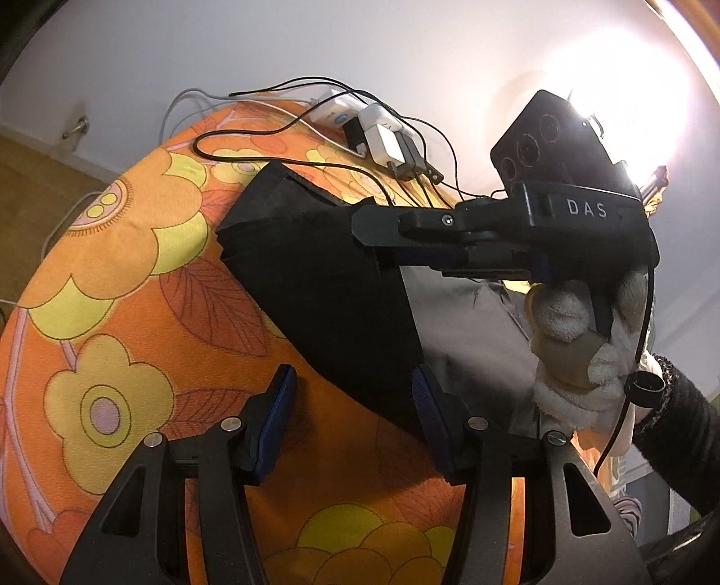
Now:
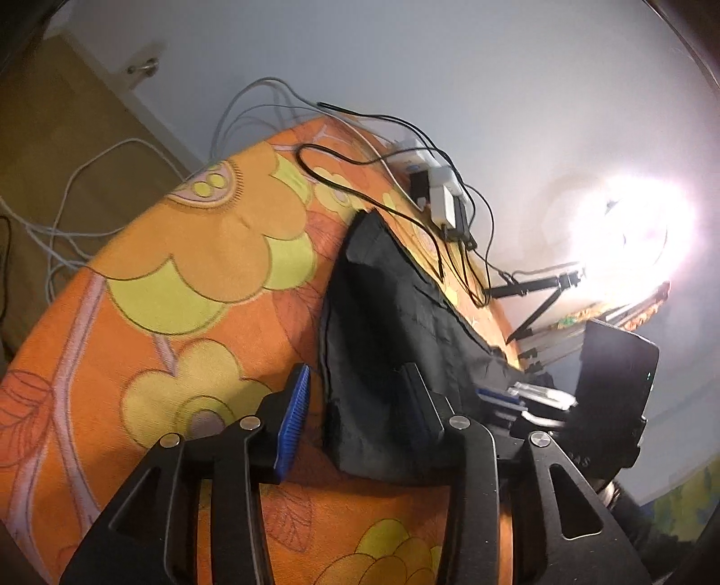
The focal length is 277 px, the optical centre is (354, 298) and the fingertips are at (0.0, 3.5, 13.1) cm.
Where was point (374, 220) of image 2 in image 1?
[270, 172]
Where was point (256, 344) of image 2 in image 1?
[142, 329]
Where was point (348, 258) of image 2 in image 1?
[237, 219]
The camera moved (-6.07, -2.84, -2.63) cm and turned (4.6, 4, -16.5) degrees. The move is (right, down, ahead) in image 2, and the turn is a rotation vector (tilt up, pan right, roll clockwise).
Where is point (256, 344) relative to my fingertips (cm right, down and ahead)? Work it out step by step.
Same point in image 1: (142, 329)
Lens distortion: too large to triangulate
Depth by eye ≈ 11.8 cm
Right of the camera ≈ -4.4 cm
Down from the camera ≈ 2.1 cm
Offset = (right, down, depth) − fingertips = (-4.4, 2.1, 11.8) − (0.0, 3.5, 13.1) = (-4.4, -1.4, -1.3) cm
Between the fingers? maybe
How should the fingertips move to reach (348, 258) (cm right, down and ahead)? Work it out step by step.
Same point in image 1: (237, 219)
Lens distortion: small
With the camera's turn undone = (237, 219) rotated by (-4.6, -4, 16.5) degrees = (242, 208)
Parallax in x = 242 − 348 = -106 px
Pixels from centre = 242 − 354 = -112 px
Depth = (focal length × move right − pixels from centre × move ahead) / parallax = (277 × (-6.07) − (-112) × (-2.63)) / (-106) = (-1681.39 − 294.56) / (-106) = -1975.95 / (-106) = 18.6 cm
Right of the camera = (x − centre x) × depth / focal length = (348 − 354) × 18.6 / 277 = -0.4 cm
Down from the camera = (y − centre y) × depth / focal length = (258 − 298) × 18.6 / 277 = -2.7 cm
Offset = (right, down, depth) − fingertips = (-0.4, -2.7, 18.6) − (0.0, 3.5, 13.1) = (-0.4, -6.2, 5.5) cm
Between the fingers? no
